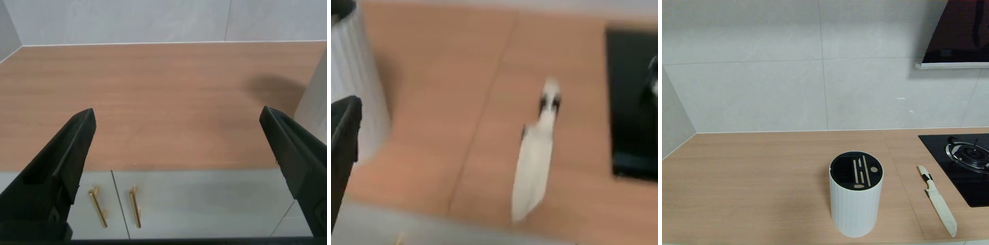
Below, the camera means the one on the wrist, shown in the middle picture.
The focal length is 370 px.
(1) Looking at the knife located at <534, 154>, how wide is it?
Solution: about 4.1 centimeters
